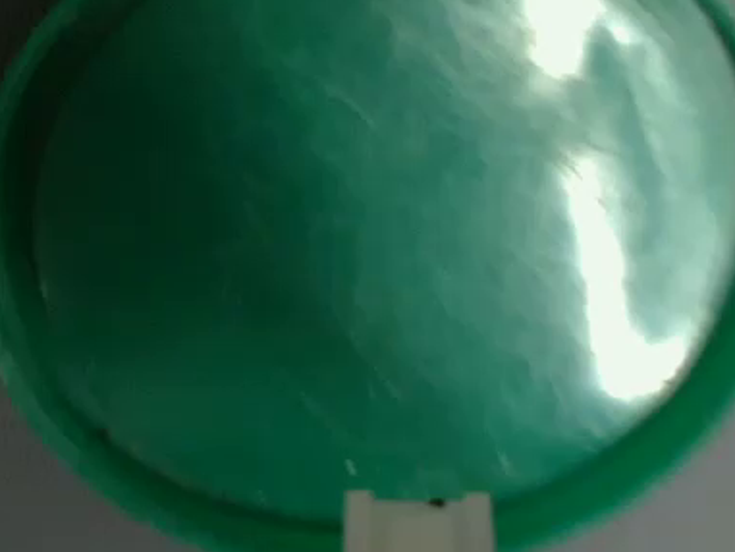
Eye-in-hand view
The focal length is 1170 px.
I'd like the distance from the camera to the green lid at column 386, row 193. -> approximately 12.7 centimetres
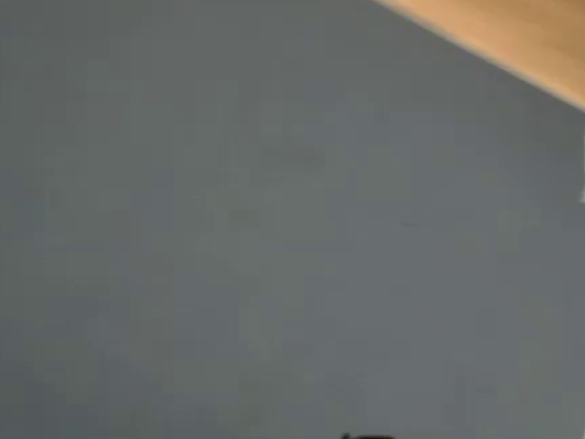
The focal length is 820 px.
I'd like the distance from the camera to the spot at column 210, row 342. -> approximately 33.2 centimetres
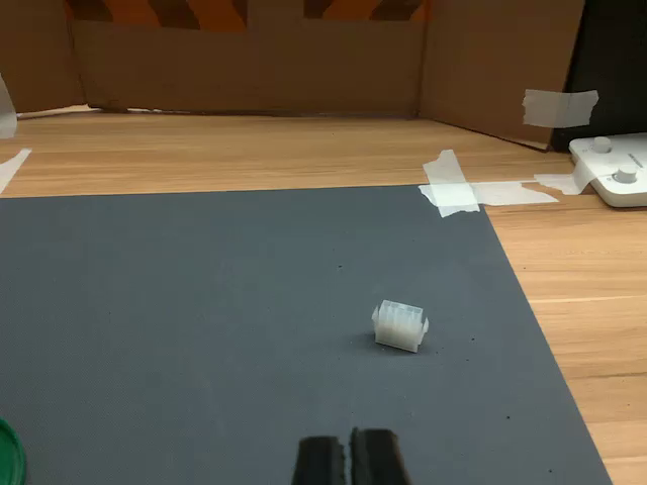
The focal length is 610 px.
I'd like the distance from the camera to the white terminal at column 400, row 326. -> approximately 33.6 centimetres
